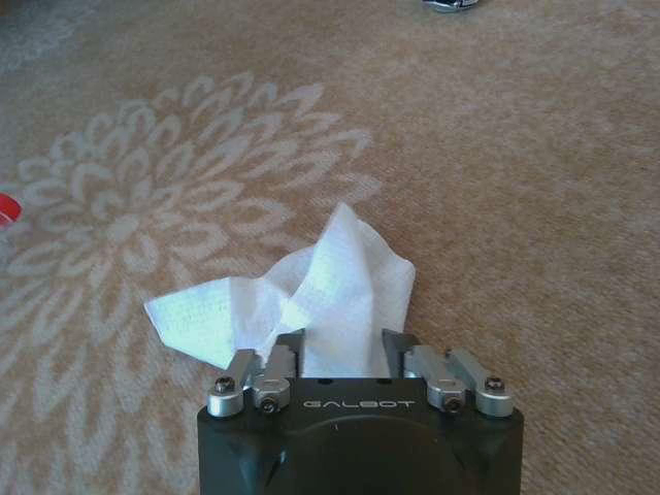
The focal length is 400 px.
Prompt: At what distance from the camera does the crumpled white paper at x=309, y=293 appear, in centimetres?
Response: The crumpled white paper at x=309, y=293 sits about 23.3 cm away.

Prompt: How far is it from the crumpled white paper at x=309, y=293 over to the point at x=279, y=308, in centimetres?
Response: It's about 2.3 cm.

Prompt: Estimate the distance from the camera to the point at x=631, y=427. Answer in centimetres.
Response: Maybe 18.8 cm.

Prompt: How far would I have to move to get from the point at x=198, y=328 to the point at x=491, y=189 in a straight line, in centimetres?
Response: Straight line: 21.5 cm.

